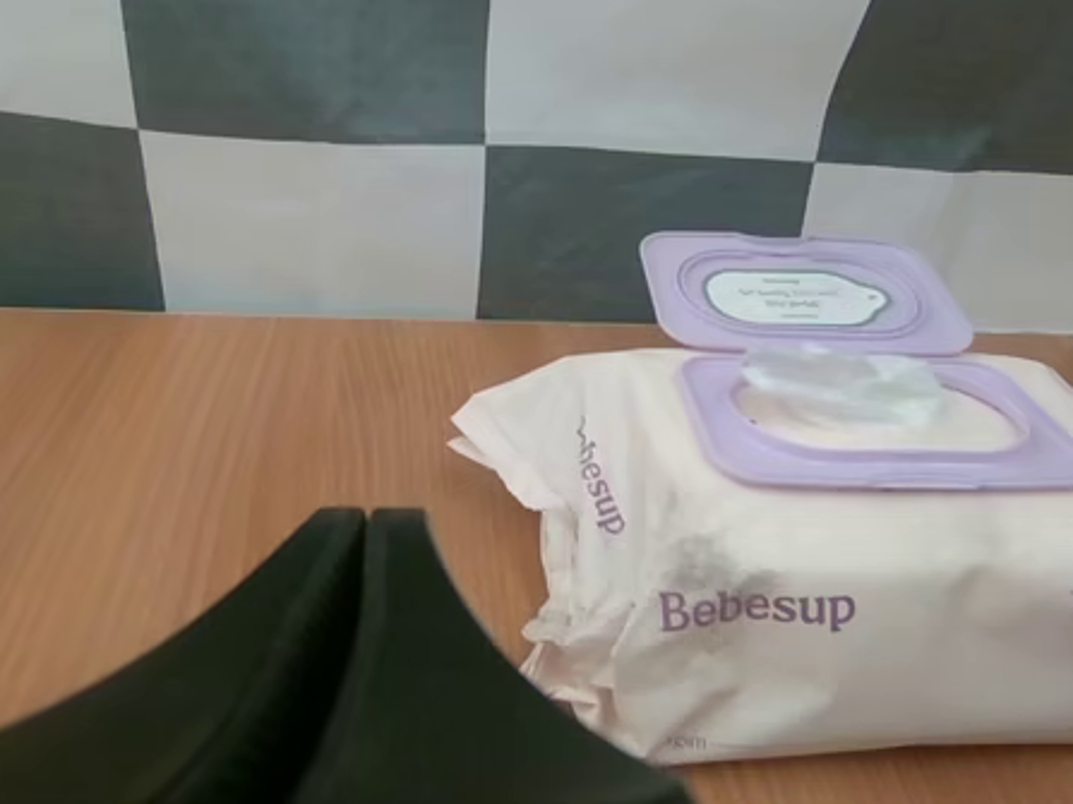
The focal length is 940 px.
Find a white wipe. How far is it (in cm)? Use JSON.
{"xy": [723, 618], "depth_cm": 24.0}
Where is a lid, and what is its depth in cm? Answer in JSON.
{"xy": [728, 294], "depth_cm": 34.5}
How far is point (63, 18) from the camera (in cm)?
38.4
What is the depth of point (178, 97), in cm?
40.4
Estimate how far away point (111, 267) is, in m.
0.446
